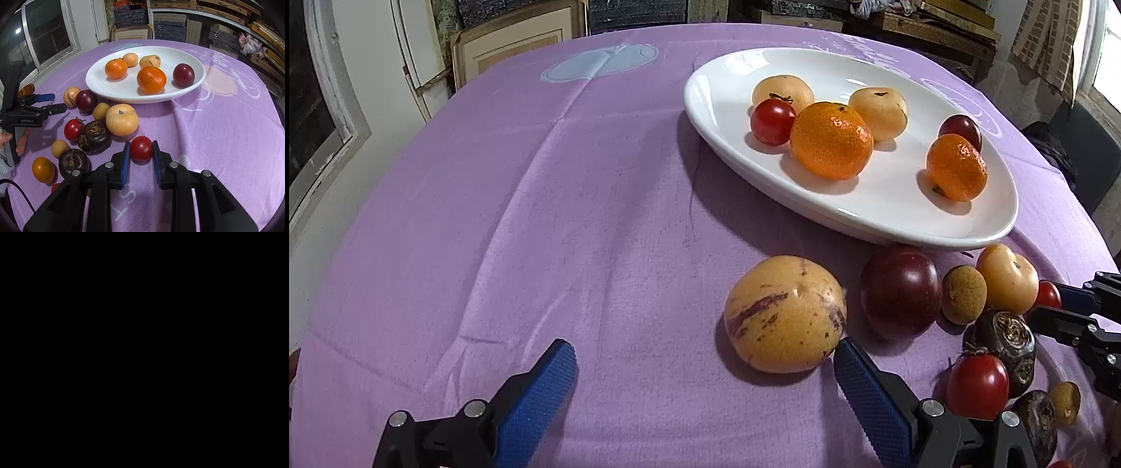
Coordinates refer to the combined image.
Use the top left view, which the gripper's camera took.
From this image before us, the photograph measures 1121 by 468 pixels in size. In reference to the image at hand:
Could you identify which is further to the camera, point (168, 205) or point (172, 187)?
point (168, 205)

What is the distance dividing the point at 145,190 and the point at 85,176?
6.6 centimetres

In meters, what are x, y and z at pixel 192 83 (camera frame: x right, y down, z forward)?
(0.092, -0.059, 0.172)

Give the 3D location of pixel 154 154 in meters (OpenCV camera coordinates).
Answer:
(0.013, 0.035, 0.099)

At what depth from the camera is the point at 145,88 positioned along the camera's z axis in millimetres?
164

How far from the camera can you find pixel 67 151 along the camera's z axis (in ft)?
0.362

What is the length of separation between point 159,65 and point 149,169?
7.64 inches

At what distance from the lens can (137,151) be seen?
0.107 meters

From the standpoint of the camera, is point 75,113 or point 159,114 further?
point 75,113

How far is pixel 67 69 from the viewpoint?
37.9 centimetres

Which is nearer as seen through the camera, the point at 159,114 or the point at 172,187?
the point at 172,187

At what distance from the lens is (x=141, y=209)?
0.277ft

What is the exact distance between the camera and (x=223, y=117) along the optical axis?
14.7 cm

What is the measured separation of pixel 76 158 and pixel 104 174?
6.5cm

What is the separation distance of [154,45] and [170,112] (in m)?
0.430

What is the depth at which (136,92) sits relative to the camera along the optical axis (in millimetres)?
189

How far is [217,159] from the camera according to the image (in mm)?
108
